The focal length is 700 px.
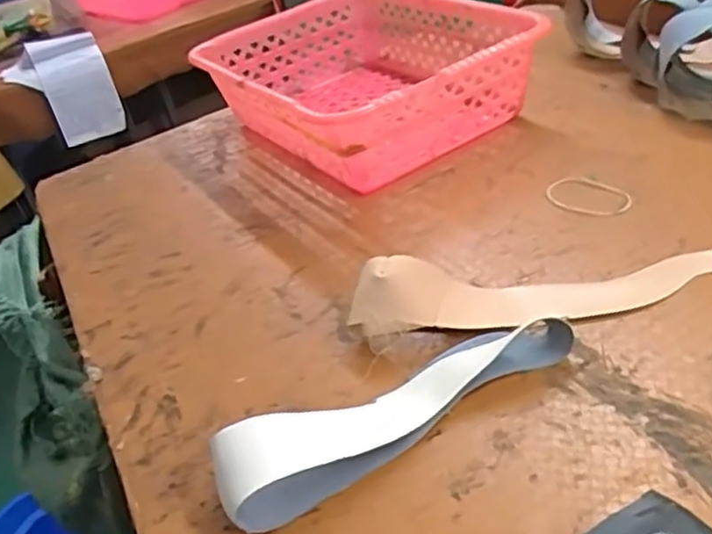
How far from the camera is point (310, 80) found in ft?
3.664

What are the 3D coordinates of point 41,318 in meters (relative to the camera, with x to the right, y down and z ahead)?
(-0.342, 0.056, 0.777)

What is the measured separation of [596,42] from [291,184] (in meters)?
0.509

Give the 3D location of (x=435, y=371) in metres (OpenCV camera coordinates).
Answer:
(0.062, 0.082, 0.549)

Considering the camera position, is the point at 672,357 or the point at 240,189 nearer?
the point at 672,357

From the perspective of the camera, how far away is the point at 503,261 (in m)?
0.649

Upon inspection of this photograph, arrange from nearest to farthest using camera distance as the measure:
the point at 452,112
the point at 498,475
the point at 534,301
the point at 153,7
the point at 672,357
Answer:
the point at 498,475
the point at 672,357
the point at 534,301
the point at 452,112
the point at 153,7

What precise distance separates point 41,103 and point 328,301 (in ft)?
3.399

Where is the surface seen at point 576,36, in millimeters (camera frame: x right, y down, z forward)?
(320, -335, 1010)

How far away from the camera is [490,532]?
17.21 inches

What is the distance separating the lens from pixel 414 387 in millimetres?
541

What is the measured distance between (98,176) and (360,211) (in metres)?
0.431

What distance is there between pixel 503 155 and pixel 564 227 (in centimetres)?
16.5

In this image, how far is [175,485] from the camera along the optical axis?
0.519 meters

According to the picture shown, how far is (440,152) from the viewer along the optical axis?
824mm

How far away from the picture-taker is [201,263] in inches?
29.73

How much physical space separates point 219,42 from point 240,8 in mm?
571

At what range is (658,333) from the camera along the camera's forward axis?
53.6 cm

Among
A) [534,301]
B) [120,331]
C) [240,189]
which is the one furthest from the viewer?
[240,189]

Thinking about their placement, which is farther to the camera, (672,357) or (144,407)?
(144,407)

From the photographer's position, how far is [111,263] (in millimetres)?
796

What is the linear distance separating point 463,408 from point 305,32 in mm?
722
